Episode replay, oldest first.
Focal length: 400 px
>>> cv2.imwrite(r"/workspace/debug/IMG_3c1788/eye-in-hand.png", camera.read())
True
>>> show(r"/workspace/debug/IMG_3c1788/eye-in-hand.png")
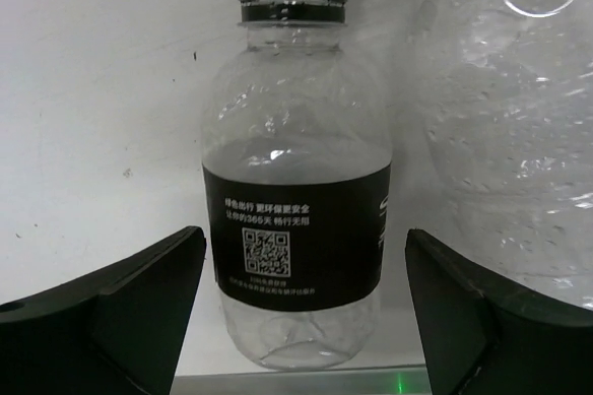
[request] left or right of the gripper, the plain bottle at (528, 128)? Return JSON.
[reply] {"estimate": "right"}
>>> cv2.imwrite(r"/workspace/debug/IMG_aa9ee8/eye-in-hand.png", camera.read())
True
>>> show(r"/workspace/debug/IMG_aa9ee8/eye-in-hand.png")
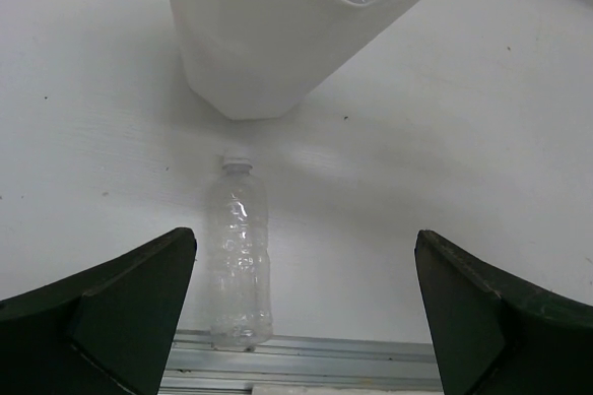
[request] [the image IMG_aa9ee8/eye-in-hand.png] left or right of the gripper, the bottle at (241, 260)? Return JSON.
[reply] {"estimate": "left"}
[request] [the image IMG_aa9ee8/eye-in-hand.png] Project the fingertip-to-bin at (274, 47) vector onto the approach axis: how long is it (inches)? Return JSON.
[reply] {"estimate_in": 7.0}
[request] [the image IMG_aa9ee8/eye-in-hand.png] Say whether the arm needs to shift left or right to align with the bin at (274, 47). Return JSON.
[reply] {"estimate": "left"}
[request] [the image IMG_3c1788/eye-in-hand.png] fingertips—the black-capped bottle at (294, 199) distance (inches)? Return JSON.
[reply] {"estimate_in": 1.7}
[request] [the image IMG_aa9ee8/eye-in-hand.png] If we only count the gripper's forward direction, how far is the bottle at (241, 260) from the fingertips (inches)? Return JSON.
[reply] {"estimate_in": 5.8}
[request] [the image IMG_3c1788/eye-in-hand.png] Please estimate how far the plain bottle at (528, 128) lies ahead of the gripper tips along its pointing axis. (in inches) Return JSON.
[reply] {"estimate_in": 1.1}
